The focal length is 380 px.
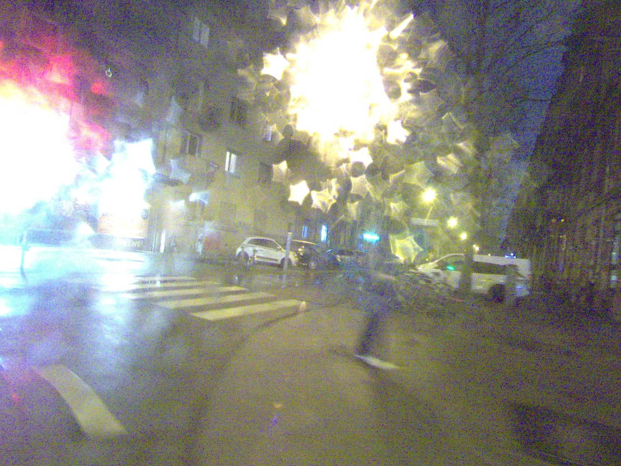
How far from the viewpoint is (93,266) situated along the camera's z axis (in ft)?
37.0

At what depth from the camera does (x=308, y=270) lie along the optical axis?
2165 cm

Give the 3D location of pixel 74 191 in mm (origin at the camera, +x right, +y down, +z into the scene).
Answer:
(-9921, -1675, 16012)

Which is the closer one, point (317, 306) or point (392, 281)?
point (392, 281)

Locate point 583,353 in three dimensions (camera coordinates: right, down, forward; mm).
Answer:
(4984, 2115, 6986)

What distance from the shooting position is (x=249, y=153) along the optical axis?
2713 cm

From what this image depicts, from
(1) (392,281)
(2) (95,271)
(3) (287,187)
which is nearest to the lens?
(1) (392,281)

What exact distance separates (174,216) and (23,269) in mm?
12178

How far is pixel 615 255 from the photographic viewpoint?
587 inches

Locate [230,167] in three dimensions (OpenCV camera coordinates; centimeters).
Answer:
(-539, -421, 2569)

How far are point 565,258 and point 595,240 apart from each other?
6473mm

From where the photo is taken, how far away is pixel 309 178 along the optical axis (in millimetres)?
35371

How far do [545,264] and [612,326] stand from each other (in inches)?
938

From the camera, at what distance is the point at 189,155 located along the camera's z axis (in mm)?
20637

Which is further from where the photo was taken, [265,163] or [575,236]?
[265,163]

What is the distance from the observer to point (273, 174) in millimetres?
30194

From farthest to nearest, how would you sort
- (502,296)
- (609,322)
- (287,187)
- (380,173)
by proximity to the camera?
(380,173) → (287,187) → (502,296) → (609,322)

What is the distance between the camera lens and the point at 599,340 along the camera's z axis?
8.44 m

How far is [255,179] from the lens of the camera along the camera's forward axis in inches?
1105

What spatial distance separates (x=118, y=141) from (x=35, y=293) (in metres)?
8.10

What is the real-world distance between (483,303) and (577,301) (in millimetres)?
8179

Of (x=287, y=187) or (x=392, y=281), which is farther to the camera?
(x=287, y=187)

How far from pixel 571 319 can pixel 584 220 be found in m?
10.2
